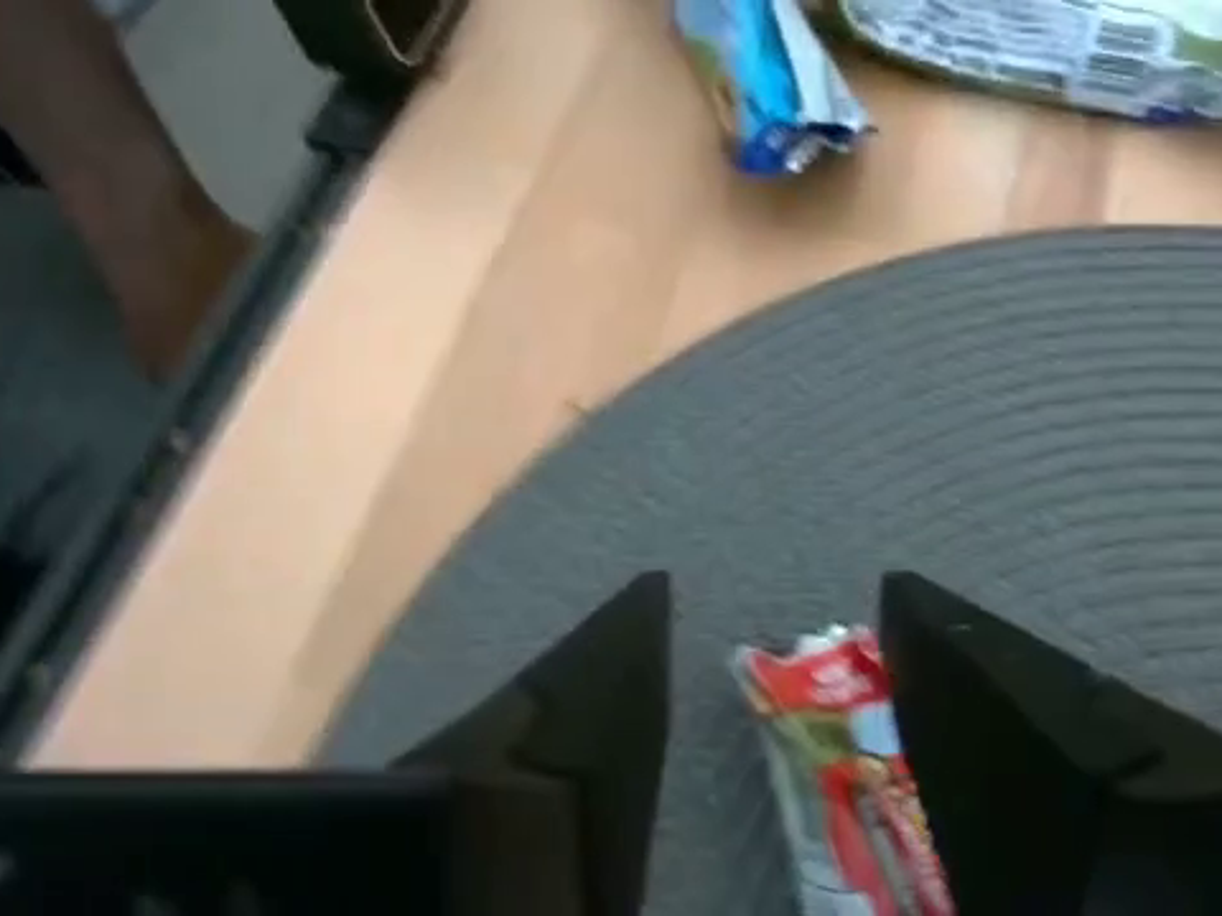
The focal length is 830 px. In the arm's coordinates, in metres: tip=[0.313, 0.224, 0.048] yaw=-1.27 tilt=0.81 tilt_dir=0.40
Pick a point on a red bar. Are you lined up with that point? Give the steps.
Red bar: pixel (841, 751)
Going straight down, the gripper lands at: (783, 669)
Offset right in the picture ≈ 0.009 m
Offset up in the picture ≈ -0.014 m
Picture right, in the arm's axes = (cos(yaw), sin(yaw)) = (cos(-1.27), sin(-1.27)) = (0.296, -0.955)
Picture up, in the arm's axes = (-sin(yaw), cos(yaw)) = (0.955, 0.296)
Move = offset right * picture right + offset up * picture up = 0.009 * (0.296, -0.955) + (-0.014) * (0.955, 0.296) = (-0.011, -0.013) m
New position = tip + move = (0.313, 0.224) + (-0.011, -0.013) = (0.302, 0.211) m
Distance to move = sqrt((-0.011)^2 + (-0.013)^2) = 0.017 m
Lined up (within 0.02 m)? 0.017 < 0.02, so yes
